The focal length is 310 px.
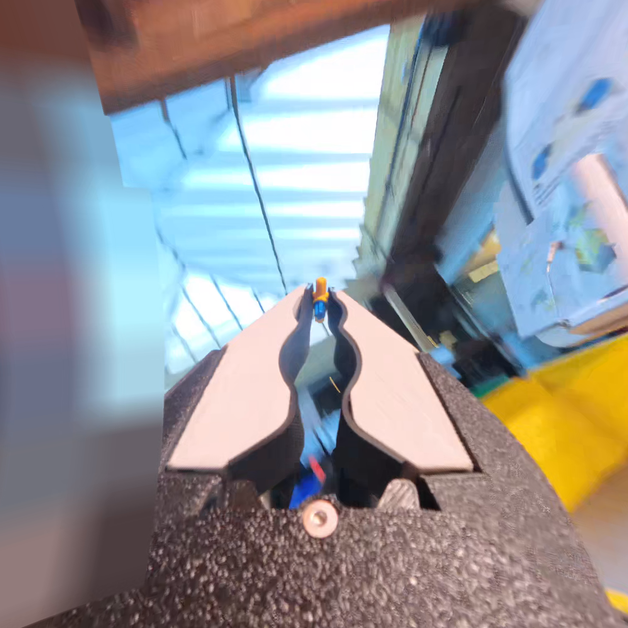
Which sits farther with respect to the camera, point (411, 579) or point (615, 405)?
point (615, 405)

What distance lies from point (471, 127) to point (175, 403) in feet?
15.357

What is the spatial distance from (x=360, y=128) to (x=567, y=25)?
4.459 metres

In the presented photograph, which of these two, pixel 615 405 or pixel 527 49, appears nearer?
pixel 615 405

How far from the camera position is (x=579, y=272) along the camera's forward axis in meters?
0.299

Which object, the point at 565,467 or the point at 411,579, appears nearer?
the point at 411,579

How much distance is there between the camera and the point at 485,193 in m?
4.622

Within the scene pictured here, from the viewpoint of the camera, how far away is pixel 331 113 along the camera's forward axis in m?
3.937

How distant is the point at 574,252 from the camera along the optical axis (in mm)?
305

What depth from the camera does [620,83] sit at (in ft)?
0.860

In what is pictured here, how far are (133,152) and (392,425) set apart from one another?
4.092 metres

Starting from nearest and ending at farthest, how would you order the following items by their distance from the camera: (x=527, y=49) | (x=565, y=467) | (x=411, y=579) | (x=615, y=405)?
(x=411, y=579)
(x=565, y=467)
(x=615, y=405)
(x=527, y=49)

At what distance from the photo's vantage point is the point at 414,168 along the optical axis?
407.6 cm

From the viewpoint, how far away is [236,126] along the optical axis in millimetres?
3829

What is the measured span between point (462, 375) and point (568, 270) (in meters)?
4.203

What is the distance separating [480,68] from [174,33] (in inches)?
112.18

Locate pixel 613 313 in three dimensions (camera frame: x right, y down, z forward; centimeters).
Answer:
(26.2, 0.0, 26.3)

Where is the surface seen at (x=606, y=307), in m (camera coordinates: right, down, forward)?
(0.254, -0.006, 0.261)

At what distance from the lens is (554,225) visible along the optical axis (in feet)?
1.092

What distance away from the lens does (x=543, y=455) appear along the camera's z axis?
1.097 feet

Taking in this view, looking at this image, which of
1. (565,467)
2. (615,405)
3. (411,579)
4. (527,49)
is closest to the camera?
(411,579)

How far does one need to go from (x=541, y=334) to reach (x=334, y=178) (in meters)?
5.031

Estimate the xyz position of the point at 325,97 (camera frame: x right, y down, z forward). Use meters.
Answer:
(0.146, -2.584, 3.743)
